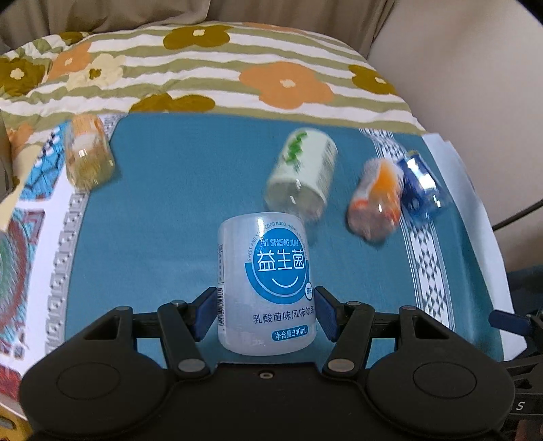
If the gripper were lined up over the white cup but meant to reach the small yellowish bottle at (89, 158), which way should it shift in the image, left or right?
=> left
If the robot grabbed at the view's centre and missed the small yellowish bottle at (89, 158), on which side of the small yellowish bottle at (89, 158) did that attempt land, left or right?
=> right
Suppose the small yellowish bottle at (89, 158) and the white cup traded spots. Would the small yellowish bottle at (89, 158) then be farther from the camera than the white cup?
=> no
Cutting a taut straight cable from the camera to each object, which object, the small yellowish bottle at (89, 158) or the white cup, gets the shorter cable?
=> the white cup
